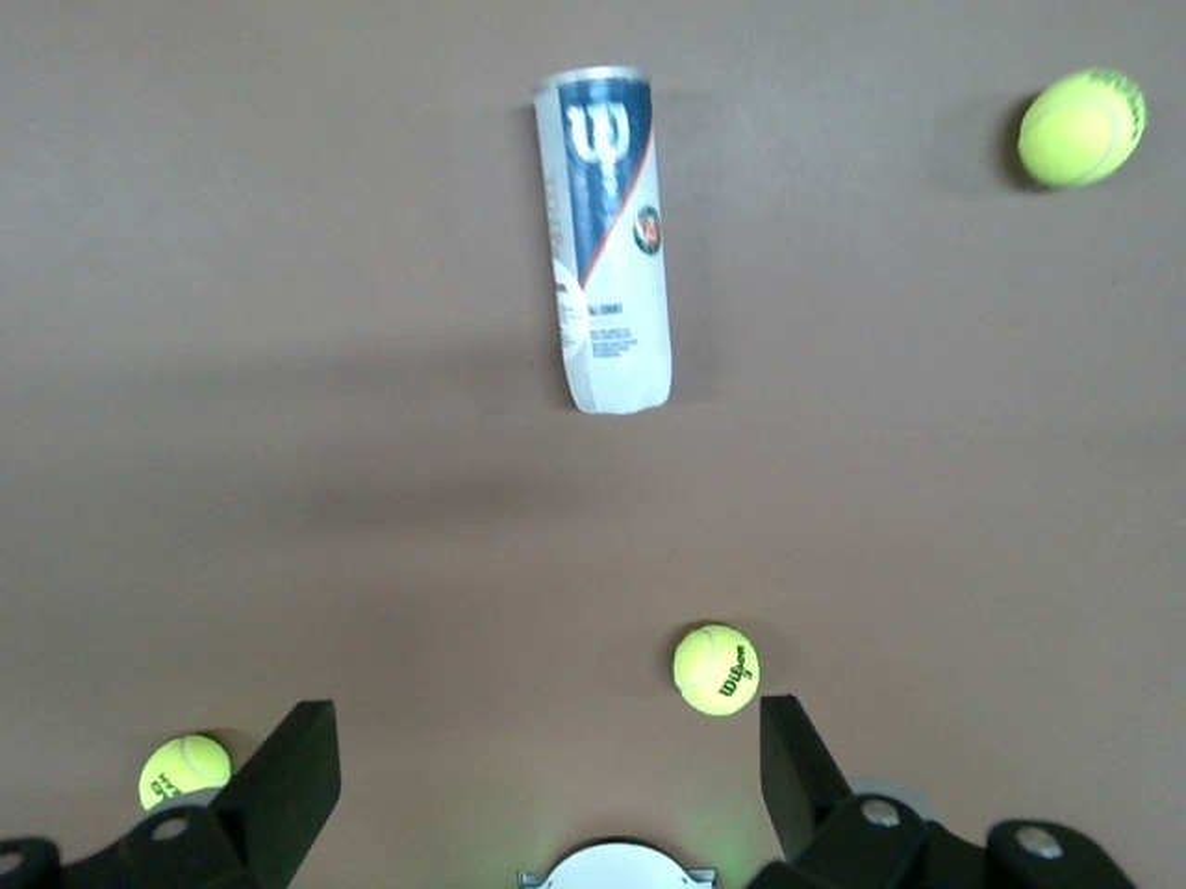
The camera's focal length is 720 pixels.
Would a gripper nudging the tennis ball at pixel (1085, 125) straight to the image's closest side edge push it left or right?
right
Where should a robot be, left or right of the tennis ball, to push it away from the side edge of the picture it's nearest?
right
